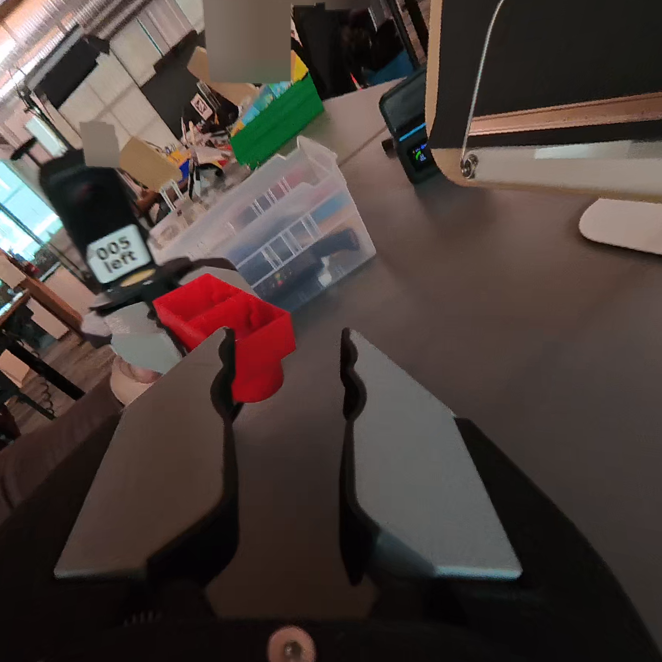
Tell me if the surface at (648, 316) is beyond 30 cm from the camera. No.
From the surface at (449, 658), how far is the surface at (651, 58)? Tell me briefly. They're about 20 cm apart.
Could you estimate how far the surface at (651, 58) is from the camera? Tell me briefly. Looks like 17 cm.
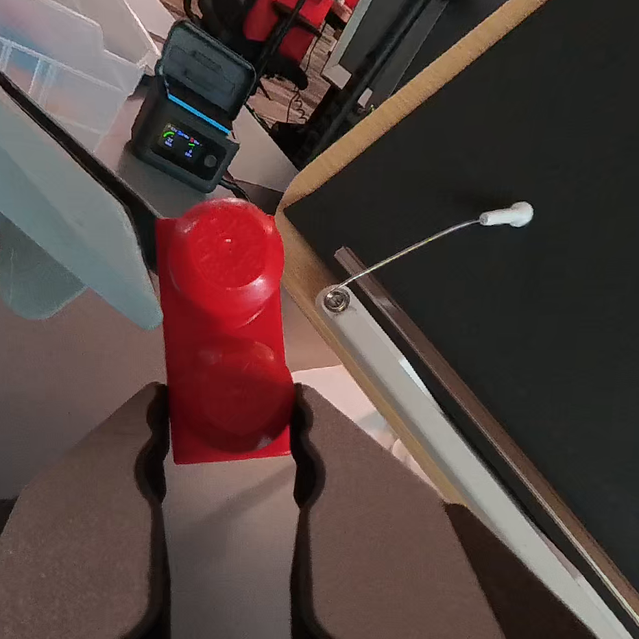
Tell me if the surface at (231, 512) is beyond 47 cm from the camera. No.
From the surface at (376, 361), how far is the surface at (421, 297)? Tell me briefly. They're about 4 cm apart.
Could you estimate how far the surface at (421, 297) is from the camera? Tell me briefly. Looks like 28 cm.
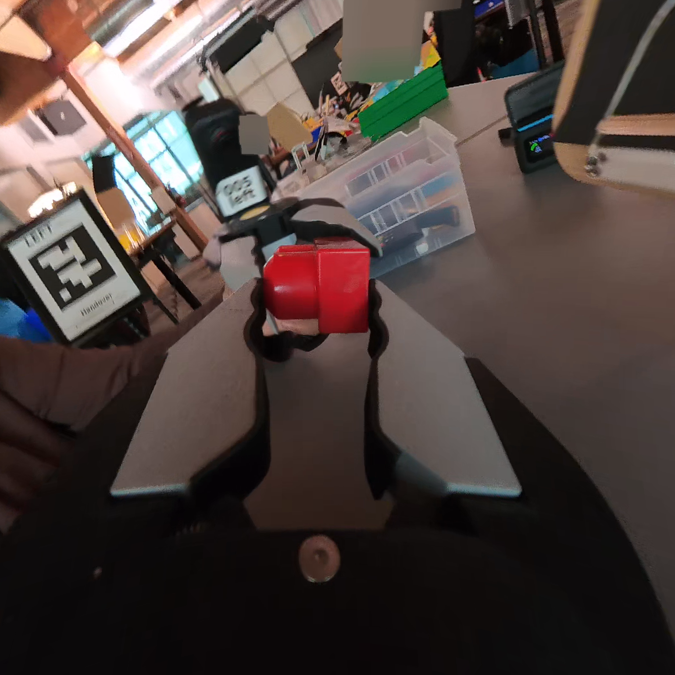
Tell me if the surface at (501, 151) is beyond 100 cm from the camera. No.
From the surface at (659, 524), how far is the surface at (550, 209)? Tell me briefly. They're about 29 cm apart.
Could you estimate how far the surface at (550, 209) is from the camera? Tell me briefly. Looks like 35 cm.
